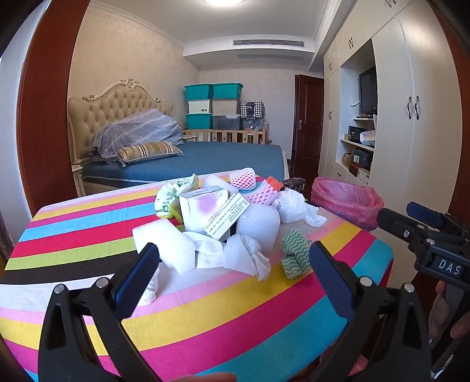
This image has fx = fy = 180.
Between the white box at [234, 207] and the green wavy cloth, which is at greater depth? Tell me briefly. I'd go with the white box.
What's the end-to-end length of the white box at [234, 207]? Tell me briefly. I make the white box at [234, 207] about 74 millimetres.
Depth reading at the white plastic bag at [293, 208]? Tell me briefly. Estimated at 327 millimetres.
